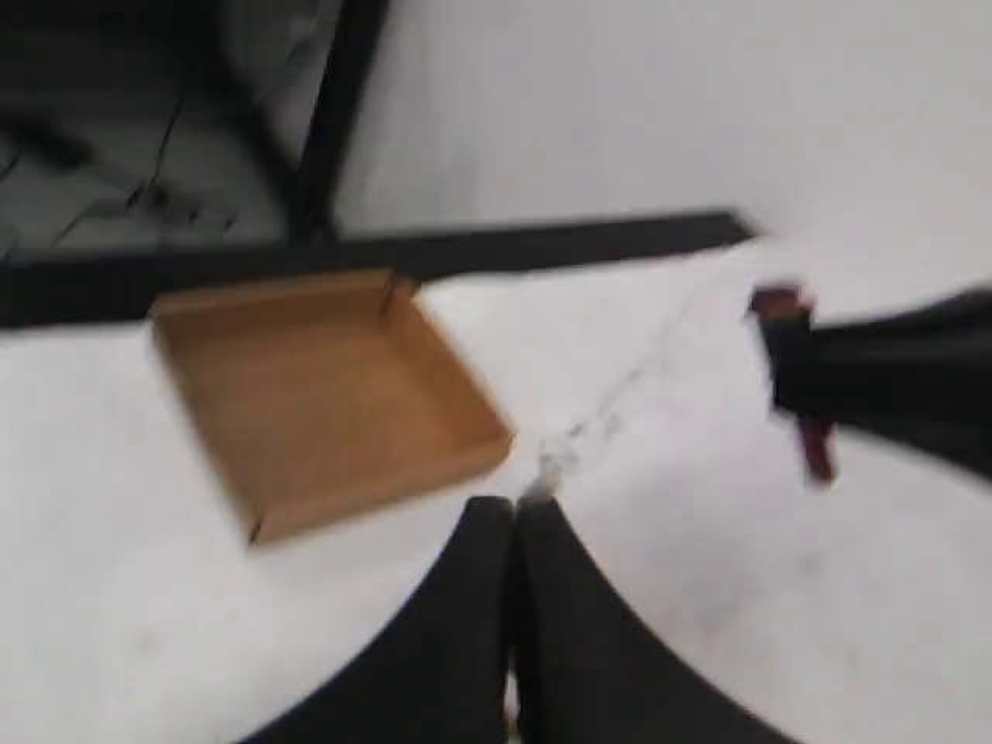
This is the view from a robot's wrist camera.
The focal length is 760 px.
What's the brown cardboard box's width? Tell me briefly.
I'd say 15.7 centimetres.
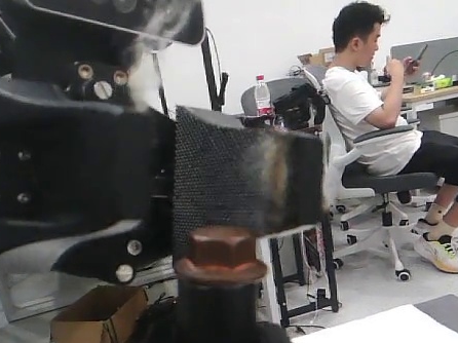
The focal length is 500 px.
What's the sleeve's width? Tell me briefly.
I'd say 18.4 centimetres.
